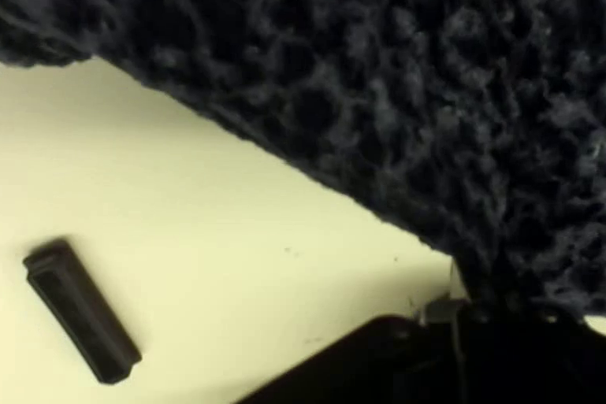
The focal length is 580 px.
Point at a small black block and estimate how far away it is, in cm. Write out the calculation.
Position in the image: (83, 311)
Endpoints: (38, 247), (125, 379)
Apparent size = √((125 - 38)² + (379 - 247)²) = 158 px
True size ≈ 7.1 cm
Depth = focal length × true size / apparent size = 580 × 7.1 / 158 = 26.1 cm
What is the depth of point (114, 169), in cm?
25.8
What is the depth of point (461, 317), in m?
0.127
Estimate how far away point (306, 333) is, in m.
0.310
